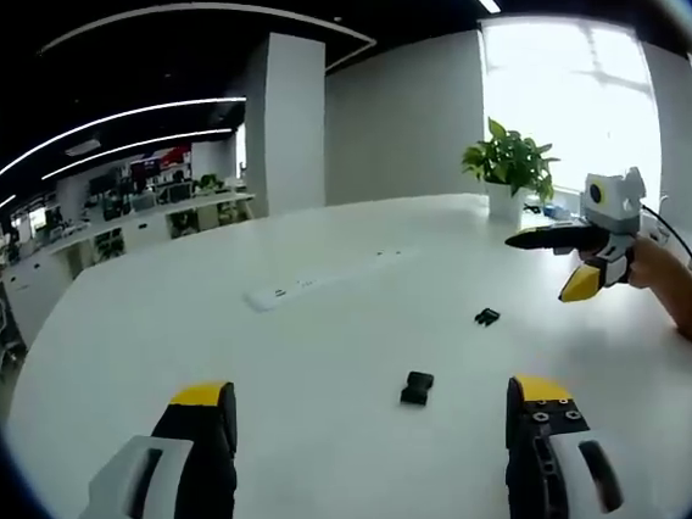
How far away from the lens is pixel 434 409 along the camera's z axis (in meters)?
0.157

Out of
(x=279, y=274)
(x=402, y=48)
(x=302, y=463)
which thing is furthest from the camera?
(x=402, y=48)

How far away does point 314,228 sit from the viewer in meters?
0.693

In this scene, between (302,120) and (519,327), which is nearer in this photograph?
(519,327)

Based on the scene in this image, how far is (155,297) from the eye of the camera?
33.3 cm

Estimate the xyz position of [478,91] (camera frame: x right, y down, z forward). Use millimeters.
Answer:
(1182, -1570, 1797)

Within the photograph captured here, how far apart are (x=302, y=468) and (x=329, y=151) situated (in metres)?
3.544

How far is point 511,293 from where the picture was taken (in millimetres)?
310

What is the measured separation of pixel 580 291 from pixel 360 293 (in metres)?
0.261

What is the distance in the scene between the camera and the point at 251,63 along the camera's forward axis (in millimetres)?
2139

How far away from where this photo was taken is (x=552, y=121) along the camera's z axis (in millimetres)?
1445

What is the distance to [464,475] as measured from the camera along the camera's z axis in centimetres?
10.2

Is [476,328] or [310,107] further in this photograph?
[310,107]

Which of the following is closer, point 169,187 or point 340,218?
point 340,218

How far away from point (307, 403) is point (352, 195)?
3155 mm

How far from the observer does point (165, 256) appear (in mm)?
538

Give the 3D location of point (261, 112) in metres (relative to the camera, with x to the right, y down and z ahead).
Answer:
(-0.859, -1.443, 2.169)

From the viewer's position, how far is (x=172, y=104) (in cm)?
312.6

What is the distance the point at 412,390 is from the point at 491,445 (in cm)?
7.4

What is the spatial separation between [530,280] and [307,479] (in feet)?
1.336

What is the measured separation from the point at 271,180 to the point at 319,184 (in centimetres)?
57.1

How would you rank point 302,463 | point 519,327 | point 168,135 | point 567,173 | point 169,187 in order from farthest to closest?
point 168,135 > point 169,187 > point 567,173 > point 519,327 > point 302,463

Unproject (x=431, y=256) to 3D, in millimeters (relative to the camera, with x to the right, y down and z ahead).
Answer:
(157, -6, 458)
